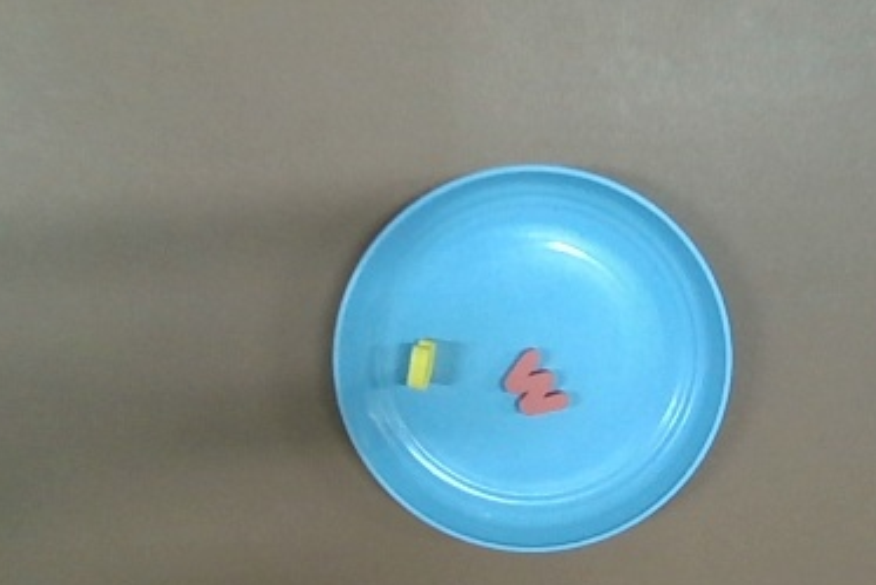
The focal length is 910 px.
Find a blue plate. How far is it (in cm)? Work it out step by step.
Location: (555, 261)
Edge pixels: (334, 359), (731, 359)
Size in the image = 731 - 334 = 397 px
Actual size ≈ 19.8 cm
Depth = focal length · actual size / size in the image = 910 · 19.8 / 397 = 45.4 cm
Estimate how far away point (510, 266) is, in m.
0.46
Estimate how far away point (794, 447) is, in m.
0.48
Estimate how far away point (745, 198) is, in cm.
46.2
